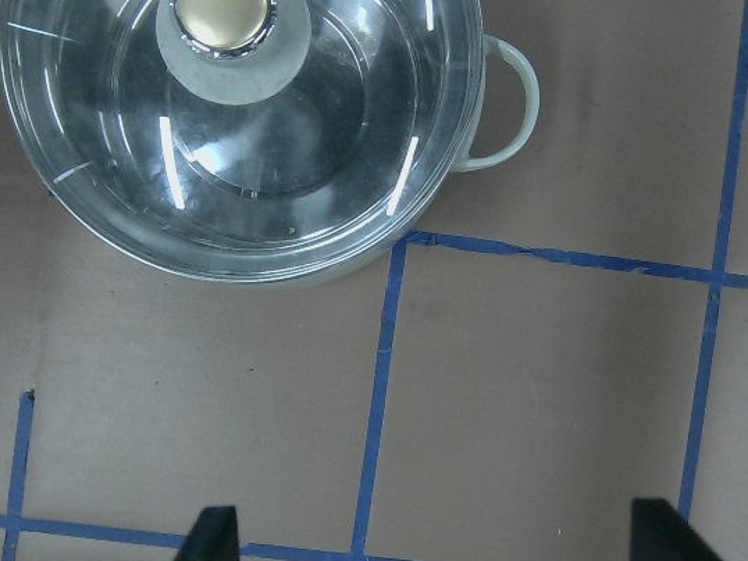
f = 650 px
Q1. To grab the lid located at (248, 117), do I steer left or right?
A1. left

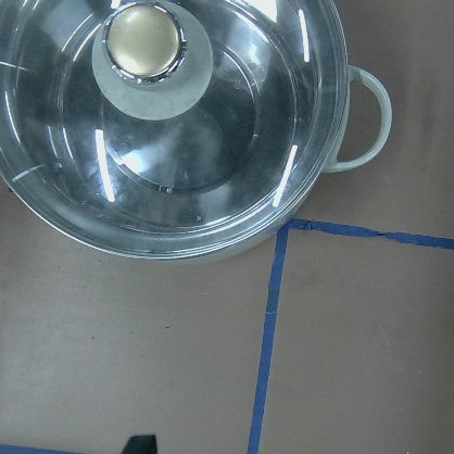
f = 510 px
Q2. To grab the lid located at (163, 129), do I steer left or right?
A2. left

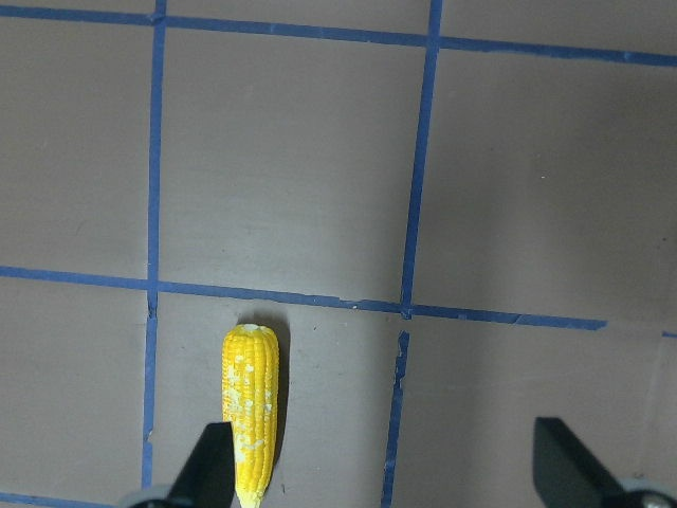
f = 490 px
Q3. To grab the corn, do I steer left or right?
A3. left

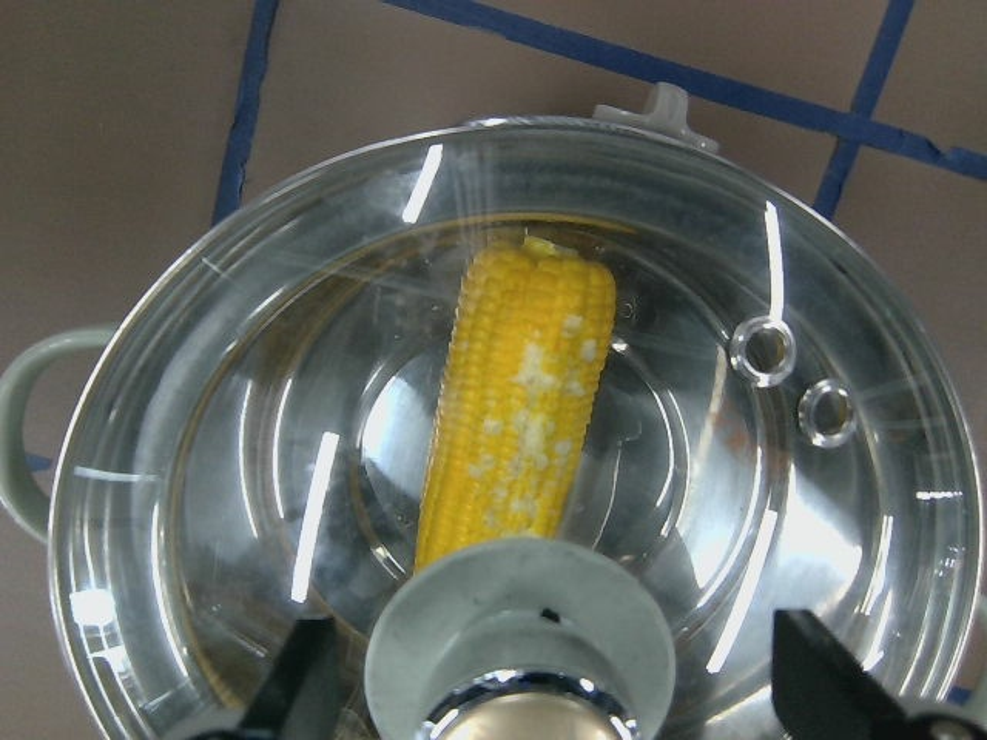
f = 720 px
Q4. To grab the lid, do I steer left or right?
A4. right

